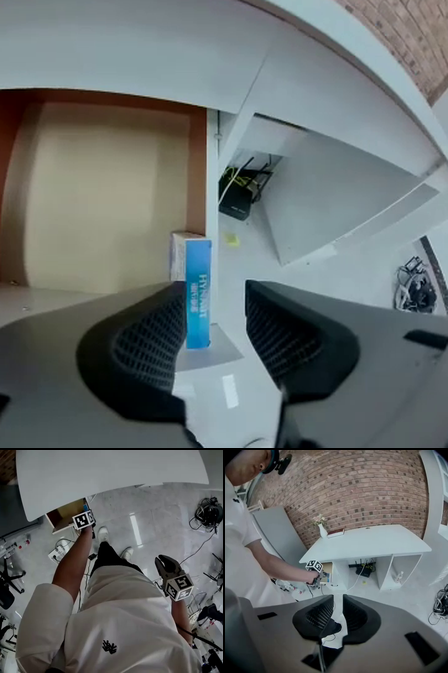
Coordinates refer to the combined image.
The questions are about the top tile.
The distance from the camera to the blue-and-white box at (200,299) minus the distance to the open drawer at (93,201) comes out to -3.1 inches.
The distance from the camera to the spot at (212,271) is 7.4 inches.
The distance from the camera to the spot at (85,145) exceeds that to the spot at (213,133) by 1.7 inches.
